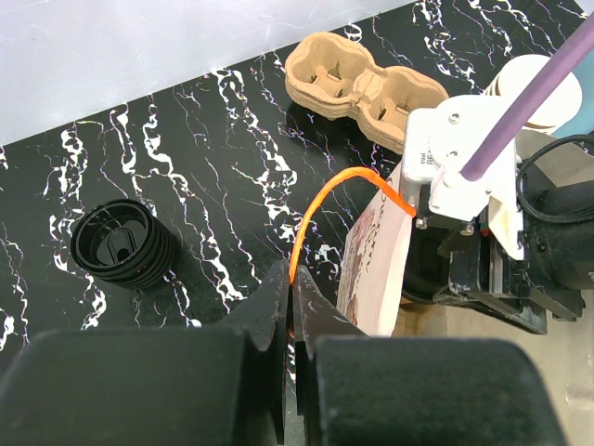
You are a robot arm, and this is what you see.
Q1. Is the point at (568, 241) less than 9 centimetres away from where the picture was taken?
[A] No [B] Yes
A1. A

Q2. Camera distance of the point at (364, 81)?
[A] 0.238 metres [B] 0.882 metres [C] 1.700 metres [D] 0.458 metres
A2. D

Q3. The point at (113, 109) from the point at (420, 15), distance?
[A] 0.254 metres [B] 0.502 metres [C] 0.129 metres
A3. B

